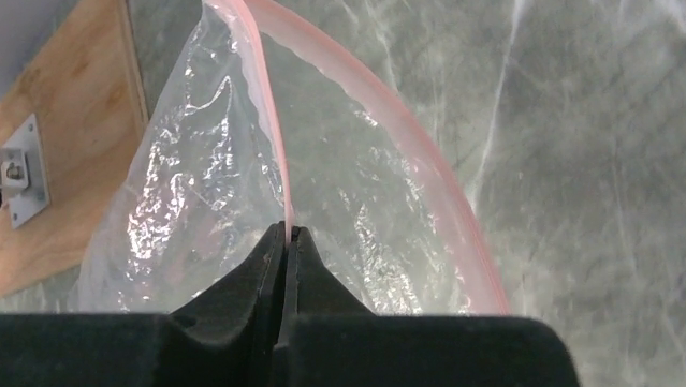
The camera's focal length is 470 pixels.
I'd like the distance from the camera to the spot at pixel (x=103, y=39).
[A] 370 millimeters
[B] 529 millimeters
A

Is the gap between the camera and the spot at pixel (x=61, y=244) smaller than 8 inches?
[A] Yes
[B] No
B

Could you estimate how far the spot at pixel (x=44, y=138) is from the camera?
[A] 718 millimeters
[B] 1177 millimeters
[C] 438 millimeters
C

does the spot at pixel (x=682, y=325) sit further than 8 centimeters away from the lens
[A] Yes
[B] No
A

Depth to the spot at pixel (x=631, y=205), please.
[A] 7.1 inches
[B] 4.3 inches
A

